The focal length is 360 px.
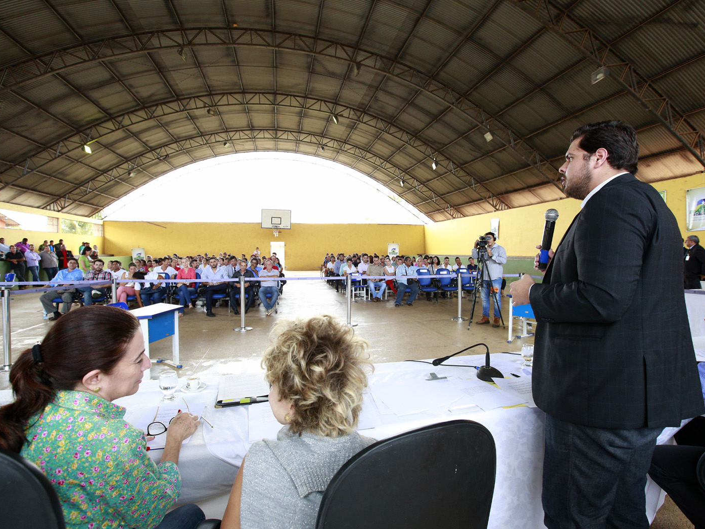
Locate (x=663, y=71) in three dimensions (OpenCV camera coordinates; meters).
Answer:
(6.52, -4.04, 7.38)

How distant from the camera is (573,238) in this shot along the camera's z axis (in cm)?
104

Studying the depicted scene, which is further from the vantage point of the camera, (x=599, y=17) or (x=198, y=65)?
(x=198, y=65)

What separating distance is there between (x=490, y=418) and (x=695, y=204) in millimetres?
9884

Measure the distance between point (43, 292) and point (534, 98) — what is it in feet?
38.8

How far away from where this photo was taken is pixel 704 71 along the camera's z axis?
6.94m

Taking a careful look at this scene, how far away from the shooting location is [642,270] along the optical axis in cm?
94

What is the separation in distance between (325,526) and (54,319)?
7.98m

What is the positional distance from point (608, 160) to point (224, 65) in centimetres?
1315

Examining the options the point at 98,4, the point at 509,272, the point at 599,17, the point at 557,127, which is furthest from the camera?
the point at 509,272

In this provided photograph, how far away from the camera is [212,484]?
1.10 m

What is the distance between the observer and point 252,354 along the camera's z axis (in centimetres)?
435

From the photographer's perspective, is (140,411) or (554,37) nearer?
(140,411)

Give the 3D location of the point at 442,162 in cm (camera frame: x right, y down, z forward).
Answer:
(392, -438, 1555)

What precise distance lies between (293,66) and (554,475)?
1320cm

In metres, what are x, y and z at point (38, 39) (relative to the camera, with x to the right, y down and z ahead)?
(-7.42, -5.33, 8.90)

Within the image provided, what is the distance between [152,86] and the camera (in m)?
12.2

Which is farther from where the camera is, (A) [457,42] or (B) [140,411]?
(A) [457,42]

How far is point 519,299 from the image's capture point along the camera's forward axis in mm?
1152

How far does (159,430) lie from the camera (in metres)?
1.18

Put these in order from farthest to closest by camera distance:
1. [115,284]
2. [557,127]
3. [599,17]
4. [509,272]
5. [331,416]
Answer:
[509,272] → [557,127] → [599,17] → [115,284] → [331,416]

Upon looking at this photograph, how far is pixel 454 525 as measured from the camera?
2.33 ft

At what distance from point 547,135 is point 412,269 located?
6.09 m
